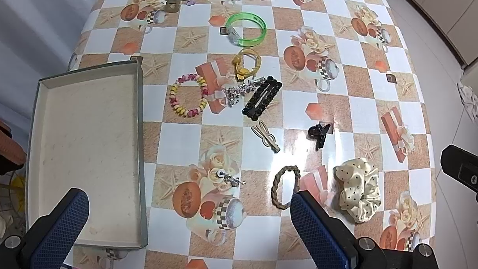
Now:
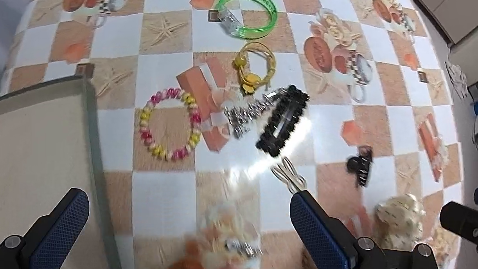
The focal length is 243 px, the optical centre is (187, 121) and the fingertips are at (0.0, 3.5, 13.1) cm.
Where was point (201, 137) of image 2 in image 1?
[207, 104]
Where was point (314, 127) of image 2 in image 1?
[285, 104]
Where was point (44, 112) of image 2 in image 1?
[106, 83]
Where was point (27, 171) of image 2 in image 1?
[88, 121]
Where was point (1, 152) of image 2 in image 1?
[68, 109]
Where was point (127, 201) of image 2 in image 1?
[156, 140]
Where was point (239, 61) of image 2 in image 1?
[236, 60]
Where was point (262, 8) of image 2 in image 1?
[257, 26]
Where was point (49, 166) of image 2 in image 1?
[106, 117]
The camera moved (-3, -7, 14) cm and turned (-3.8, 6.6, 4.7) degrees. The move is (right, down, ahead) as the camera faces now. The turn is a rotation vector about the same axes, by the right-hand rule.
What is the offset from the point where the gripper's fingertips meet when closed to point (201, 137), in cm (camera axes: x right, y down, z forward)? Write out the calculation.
Same point in image 1: (207, 104)
Lens distortion: small
With the camera's turn undone = (207, 104) rotated by (3.8, -6.6, -4.7) degrees = (177, 87)
Disparity in y = 87 - 137 = -50 px
Pixels from centre = 87 - 121 = -34 px
Depth = (focal length × move down - pixels from centre × move ahead) / disparity = (243 × (-7) - (-34) × 14) / (-50) = (-1701 - (-476)) / (-50) = -1225 / (-50) = 24.5 cm
Right of the camera = (x - centre x) × depth / focal length = (201 - 187) × 24.5 / 243 = 1.4 cm
Down from the camera = (y - centre y) × depth / focal length = (137 - 121) × 24.5 / 243 = 1.6 cm
From the fingertips = (right, down, depth) - fingertips = (1.4, 1.6, 24.5) - (0.0, 3.5, 13.1) = (1.4, -1.9, 11.4) cm
Between the fingers? no
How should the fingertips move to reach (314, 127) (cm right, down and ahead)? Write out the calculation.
Same point in image 1: (285, 104)
Lens distortion: too large to triangulate
Estimated depth ≈ 24.0 cm
Right of the camera ≈ 13.9 cm
Down from the camera ≈ 0.6 cm
From the fingertips = (right, down, depth) - fingertips = (13.9, 0.6, 24.0) - (0.0, 3.5, 13.1) = (13.9, -2.9, 10.9) cm
Between the fingers? no
